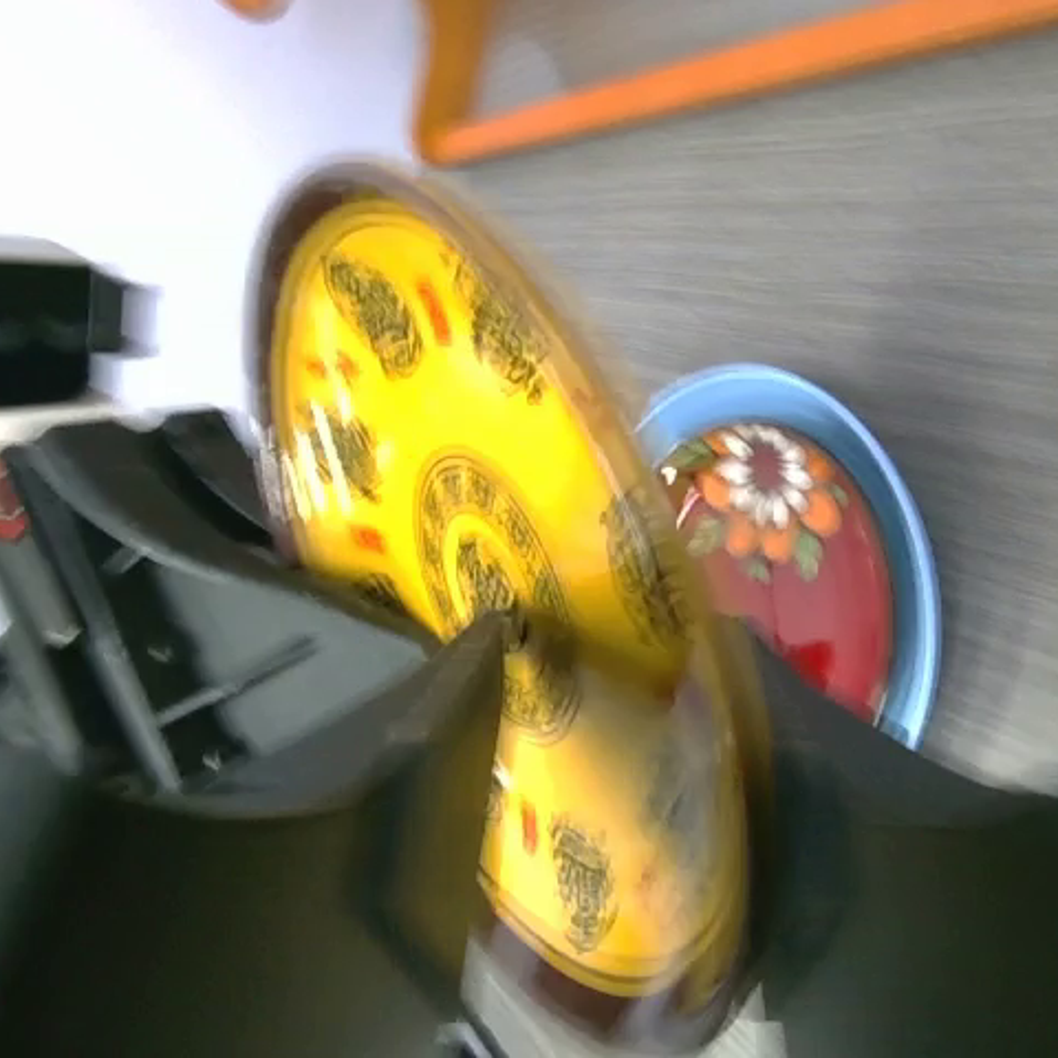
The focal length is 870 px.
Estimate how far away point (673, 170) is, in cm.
43.1
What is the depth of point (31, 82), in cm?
52.8
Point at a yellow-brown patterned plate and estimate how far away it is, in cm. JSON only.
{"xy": [455, 472], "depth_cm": 14.7}
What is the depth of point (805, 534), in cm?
33.1
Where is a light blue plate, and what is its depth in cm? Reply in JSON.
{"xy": [728, 395], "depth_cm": 35.7}
